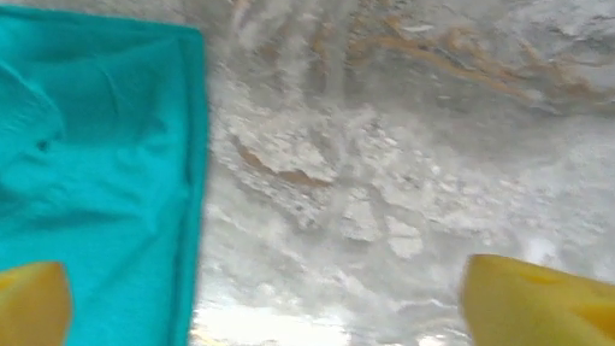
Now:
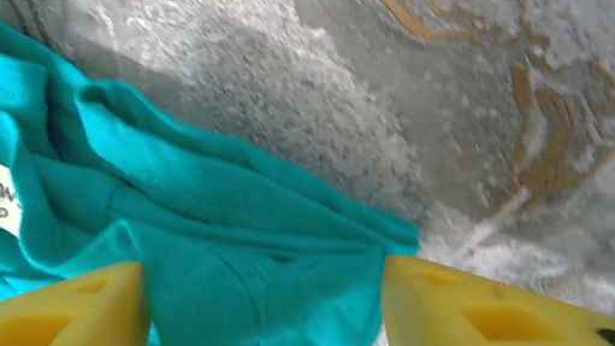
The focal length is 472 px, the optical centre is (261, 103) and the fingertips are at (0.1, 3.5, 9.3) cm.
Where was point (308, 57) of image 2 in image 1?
out of view
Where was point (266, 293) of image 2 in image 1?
[116, 85]
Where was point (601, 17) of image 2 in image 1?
out of view
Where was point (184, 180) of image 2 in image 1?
[32, 40]
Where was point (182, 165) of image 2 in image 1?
[26, 29]
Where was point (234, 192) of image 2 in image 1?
[75, 40]
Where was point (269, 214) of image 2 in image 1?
[103, 46]
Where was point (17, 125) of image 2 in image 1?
out of view
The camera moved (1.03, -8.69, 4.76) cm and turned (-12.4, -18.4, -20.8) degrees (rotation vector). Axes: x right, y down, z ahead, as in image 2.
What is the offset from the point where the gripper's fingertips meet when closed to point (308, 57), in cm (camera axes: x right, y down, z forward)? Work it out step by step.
In image 1: out of view, so can't triangulate
Estimated depth ≈ 11.9 cm
Right of the camera = (x - centre x) · depth / focal length = (308 - 261) · 11.9 / 472 = 1.2 cm
Down from the camera = (y - centre y) · depth / focal length = (57 - 103) · 11.9 / 472 = -1.2 cm
Offset = (right, down, depth) - fingertips = (1.2, -1.2, 11.9) - (0.1, 3.5, 9.3) = (1.1, -4.7, 2.6) cm
If I closed now, would that point be between the fingertips? no
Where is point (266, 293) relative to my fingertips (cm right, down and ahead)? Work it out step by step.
In image 1: (116, 85)
Lens distortion: small
With the camera's turn undone = (116, 85) rotated by (12.4, 18.4, 20.8) degrees = (301, -39)
Shift in y = -39 - 293 = -332 px
Pixels from centre = -39 - 103 = -142 px
Depth = (focal length · move down - pixels from centre · move ahead) / shift = (472 · (-8.69) - (-142) · 4.76) / (-332) = (-4101.68 - (-675.92)) / (-332) = -3425.76 / (-332) = 10.3 cm
Right of the camera = (x - centre x) · depth / focal length = (266 - 261) · 10.3 / 472 = 0.1 cm
Down from the camera = (y - centre y) · depth / focal length = (293 - 103) · 10.3 / 472 = 4.1 cm
Offset = (right, down, depth) - fingertips = (0.1, 4.1, 10.3) - (0.1, 3.5, 9.3) = (0.0, 0.6, 1.0) cm
If I closed now, would that point be between the fingertips? maybe
